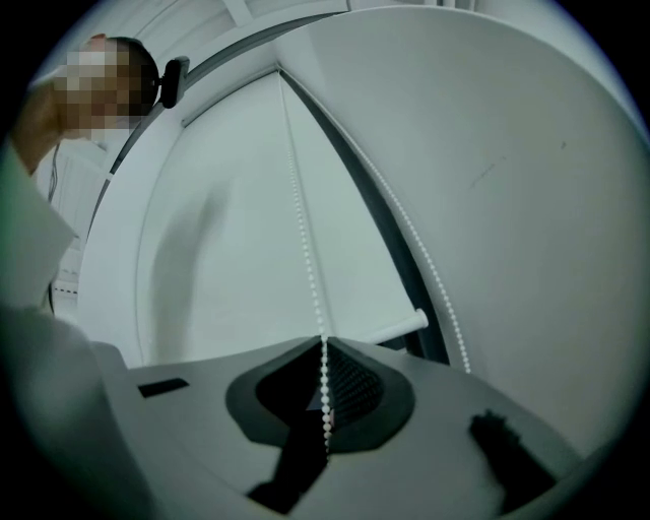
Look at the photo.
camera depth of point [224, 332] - 0.20 m
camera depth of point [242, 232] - 0.24 m
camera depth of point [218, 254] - 0.24 m
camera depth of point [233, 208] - 0.26 m
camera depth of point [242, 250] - 0.23 m
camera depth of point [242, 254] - 0.23 m
